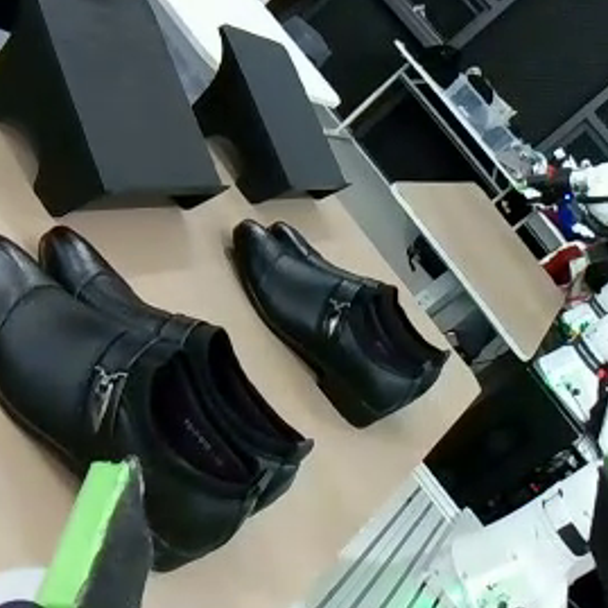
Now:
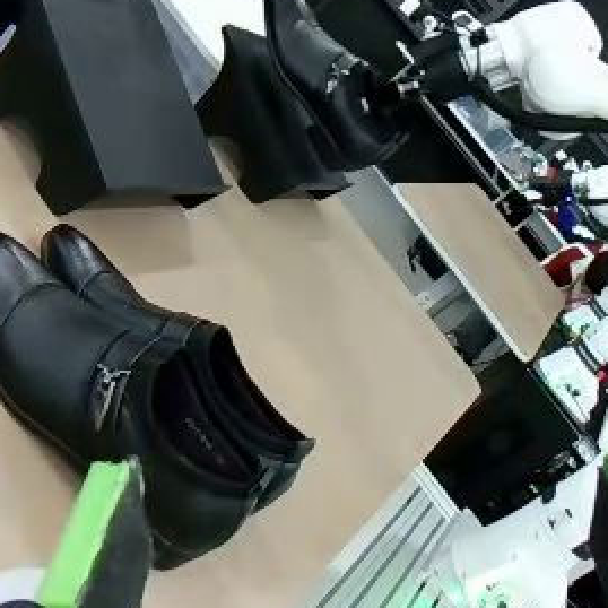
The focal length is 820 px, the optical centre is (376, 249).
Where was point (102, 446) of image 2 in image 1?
[101, 447]
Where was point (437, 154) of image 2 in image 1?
[436, 153]
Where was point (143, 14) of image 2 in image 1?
[140, 15]
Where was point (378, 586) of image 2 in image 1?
[379, 586]
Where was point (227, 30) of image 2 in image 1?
[224, 30]
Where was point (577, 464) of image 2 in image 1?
[577, 463]
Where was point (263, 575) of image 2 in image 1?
[262, 576]
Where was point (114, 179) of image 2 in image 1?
[111, 180]
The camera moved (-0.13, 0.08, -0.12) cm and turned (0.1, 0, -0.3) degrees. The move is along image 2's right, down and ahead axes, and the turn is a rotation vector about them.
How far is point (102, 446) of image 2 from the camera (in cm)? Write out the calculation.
In image 1: (101, 447)
Lens distortion: too large to triangulate
Depth by eye ≈ 47.9 cm
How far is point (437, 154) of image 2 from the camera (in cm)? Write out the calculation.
In image 1: (436, 153)
Lens distortion: small
With the camera's turn undone = (436, 153) rotated by (-0.1, 0, 0.3) degrees = (436, 155)
Parallax in x = 436 - 437 = -1 px, too small to triangulate
Depth by eye ≈ 468.1 cm
